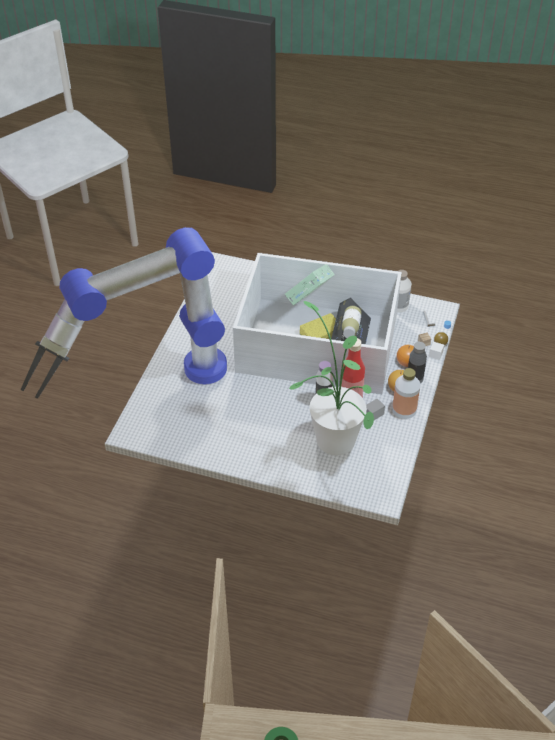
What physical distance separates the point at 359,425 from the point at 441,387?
1330 millimetres

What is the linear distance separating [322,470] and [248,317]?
1.647 ft

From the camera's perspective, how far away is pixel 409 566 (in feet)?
10.592

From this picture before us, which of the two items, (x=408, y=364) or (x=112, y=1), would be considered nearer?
(x=408, y=364)

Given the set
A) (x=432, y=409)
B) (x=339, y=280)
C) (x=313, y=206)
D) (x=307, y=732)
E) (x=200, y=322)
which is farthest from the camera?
(x=313, y=206)

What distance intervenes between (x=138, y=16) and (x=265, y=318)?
117.62 inches

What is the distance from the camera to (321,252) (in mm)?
4259

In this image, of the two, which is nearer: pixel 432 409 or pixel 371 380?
pixel 371 380

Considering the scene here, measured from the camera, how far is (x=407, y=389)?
256.4 centimetres

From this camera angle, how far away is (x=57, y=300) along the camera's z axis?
4064 millimetres

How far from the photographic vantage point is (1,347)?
3888mm

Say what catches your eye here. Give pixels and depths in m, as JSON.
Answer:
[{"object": "cube", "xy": [436, 350], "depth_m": 2.761}]

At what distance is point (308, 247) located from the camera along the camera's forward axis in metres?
4.281

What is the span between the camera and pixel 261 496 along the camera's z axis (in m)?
3.416

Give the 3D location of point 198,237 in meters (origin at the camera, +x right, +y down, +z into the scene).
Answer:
(-0.189, -0.317, 2.437)

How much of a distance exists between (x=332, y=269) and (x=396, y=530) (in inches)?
38.60

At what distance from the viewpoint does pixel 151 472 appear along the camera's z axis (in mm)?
3485

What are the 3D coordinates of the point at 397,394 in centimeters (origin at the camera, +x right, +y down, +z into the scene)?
(30.4, 6.1, 259.0)
